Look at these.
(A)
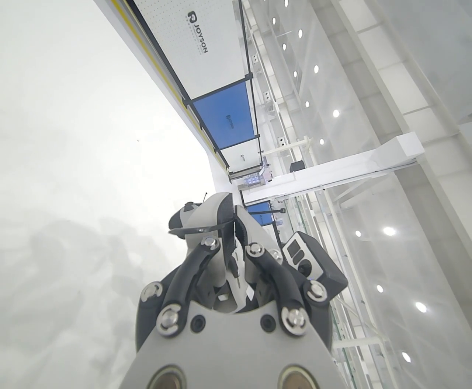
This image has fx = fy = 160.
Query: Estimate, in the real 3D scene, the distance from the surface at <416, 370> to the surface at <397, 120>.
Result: about 15.0 feet
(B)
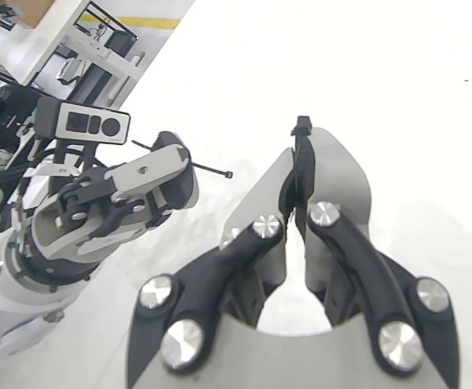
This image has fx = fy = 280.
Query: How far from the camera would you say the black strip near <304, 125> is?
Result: about 0.4 feet
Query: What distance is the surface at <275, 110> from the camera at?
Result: about 1.2 feet
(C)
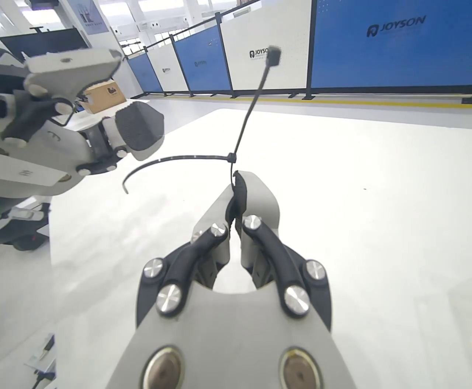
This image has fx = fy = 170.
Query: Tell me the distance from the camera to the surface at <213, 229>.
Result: about 0.3 feet
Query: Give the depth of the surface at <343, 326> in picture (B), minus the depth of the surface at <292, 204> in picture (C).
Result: -0.6 feet
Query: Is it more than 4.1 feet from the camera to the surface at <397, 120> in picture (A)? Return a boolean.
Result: true
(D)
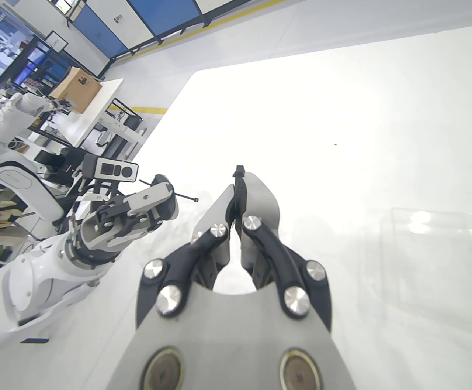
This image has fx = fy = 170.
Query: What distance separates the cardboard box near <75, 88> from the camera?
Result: about 4.2 feet
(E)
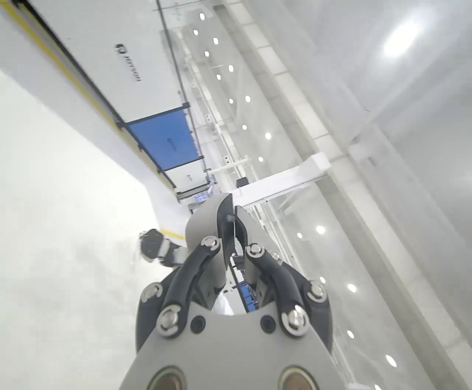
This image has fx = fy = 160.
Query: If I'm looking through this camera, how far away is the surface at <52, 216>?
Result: about 0.9 feet
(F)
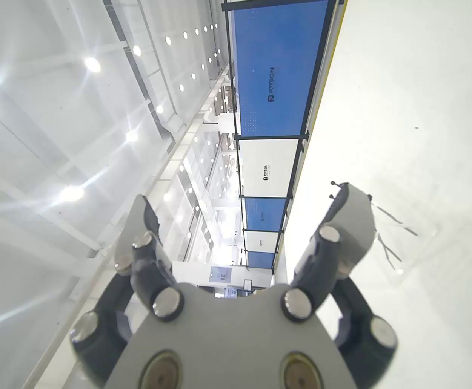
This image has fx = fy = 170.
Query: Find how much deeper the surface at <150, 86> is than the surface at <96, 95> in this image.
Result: about 3.0 feet
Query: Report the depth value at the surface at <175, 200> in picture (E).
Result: about 10.3 feet
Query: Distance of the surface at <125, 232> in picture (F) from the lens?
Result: about 0.3 feet
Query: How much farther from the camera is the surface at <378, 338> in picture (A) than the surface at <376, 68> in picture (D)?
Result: 10.9 feet
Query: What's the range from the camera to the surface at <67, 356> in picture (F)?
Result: about 8.0 feet
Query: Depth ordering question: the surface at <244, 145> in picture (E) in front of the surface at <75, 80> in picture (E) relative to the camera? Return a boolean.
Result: false
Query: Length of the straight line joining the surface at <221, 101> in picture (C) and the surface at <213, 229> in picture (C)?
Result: about 10.1 feet
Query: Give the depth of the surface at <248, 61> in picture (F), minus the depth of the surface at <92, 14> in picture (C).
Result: -5.7 feet
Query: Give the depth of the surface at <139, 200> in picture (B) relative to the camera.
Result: about 0.8 feet
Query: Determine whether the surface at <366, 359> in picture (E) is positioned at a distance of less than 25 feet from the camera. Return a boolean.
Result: true
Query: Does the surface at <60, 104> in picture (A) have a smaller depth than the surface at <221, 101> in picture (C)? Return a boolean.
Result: true
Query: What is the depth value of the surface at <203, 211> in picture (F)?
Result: about 18.5 feet
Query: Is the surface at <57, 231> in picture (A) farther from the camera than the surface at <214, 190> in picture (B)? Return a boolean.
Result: false
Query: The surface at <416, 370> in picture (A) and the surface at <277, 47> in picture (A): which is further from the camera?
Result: the surface at <277, 47> in picture (A)
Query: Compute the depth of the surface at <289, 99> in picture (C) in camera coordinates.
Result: about 7.6 feet
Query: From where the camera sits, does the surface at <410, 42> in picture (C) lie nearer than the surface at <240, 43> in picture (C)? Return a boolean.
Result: true
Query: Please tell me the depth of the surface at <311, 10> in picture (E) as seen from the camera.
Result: about 9.5 feet
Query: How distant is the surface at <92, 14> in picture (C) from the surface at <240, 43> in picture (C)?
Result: about 10.7 feet
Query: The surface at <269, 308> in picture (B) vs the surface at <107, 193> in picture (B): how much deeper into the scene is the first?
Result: about 0.2 feet
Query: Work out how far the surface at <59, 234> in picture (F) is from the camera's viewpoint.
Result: about 8.4 feet
